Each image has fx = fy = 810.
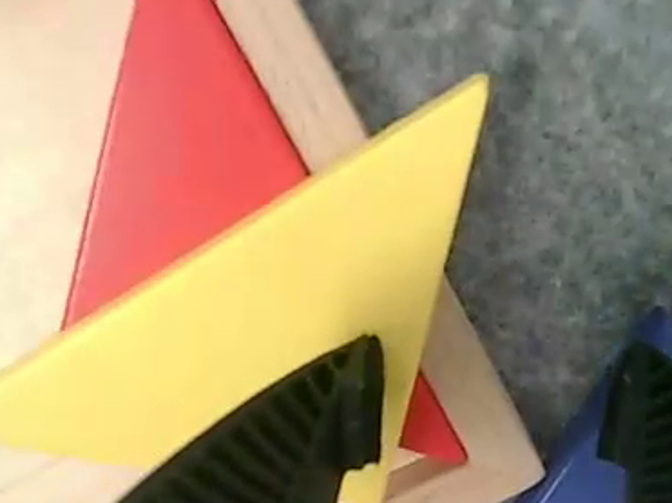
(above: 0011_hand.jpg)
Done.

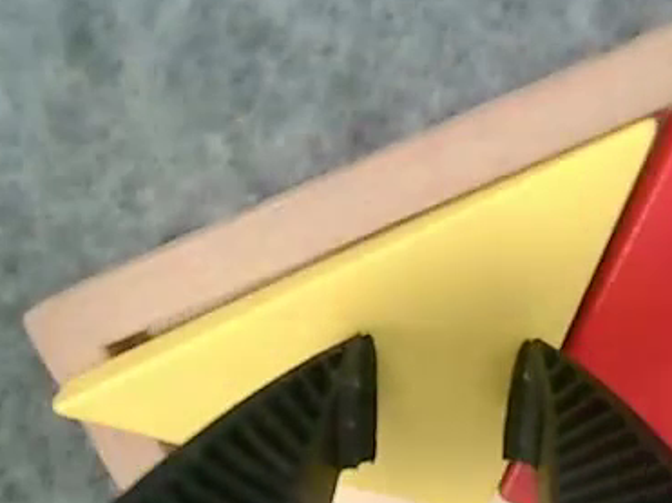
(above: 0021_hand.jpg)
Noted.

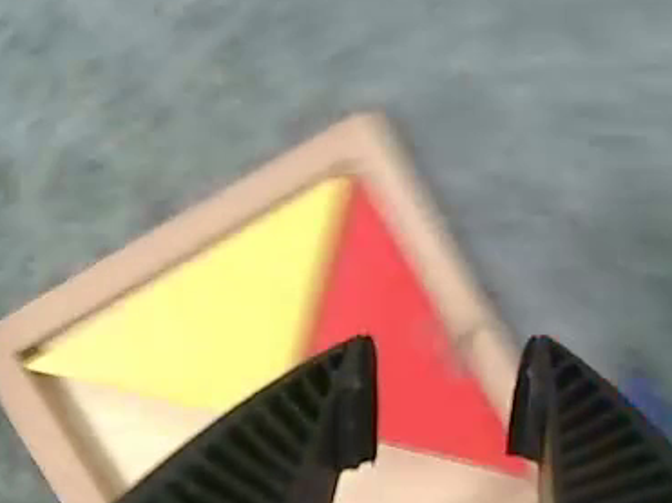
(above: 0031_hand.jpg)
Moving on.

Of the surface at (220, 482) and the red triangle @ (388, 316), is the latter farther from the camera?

yep

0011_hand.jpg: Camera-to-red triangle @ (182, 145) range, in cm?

12.4

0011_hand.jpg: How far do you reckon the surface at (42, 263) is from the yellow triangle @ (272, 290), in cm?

4.0

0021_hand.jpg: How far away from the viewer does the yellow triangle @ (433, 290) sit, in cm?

12.6

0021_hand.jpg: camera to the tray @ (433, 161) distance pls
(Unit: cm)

11.9

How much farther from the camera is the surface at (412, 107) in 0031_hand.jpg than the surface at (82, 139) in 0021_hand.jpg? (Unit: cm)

10.0

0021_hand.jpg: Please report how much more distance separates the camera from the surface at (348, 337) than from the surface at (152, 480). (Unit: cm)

3.2

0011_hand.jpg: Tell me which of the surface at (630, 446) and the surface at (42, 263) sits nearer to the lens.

surface at (630, 446)

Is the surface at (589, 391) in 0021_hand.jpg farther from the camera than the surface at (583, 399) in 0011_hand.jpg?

nope

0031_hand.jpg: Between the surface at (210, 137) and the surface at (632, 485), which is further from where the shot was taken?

surface at (210, 137)

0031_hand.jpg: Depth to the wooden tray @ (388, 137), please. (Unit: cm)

23.0

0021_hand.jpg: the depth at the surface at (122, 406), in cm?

13.3

